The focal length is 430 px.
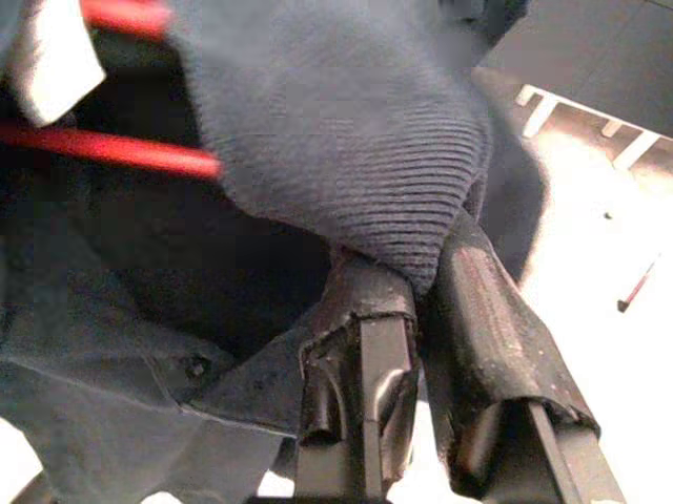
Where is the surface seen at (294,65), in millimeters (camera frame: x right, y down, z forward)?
(-9, -37, 86)

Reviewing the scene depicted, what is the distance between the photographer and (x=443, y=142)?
0.243 ft

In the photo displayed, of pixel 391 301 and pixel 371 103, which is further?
pixel 371 103

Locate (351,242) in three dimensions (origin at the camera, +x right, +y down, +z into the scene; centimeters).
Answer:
(0.2, -0.1, 6.8)

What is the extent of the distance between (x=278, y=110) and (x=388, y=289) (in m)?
0.041

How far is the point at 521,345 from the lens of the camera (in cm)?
5.8

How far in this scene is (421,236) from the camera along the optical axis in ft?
0.216

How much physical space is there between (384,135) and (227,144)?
2.9 cm

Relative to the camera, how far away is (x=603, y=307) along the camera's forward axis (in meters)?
1.016

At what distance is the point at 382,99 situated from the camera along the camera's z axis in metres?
0.083

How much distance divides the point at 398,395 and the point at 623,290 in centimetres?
121.0

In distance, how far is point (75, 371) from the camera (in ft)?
0.422

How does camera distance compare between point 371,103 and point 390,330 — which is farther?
point 371,103

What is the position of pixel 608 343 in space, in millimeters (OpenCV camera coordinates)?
(615, 223, 976)

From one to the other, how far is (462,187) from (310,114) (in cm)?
3.0

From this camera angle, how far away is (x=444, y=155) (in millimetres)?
72

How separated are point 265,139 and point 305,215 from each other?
0.61 inches

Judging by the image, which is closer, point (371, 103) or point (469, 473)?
point (469, 473)

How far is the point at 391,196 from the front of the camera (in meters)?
0.068

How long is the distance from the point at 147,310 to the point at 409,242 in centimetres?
10.0

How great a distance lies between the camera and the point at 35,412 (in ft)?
0.631
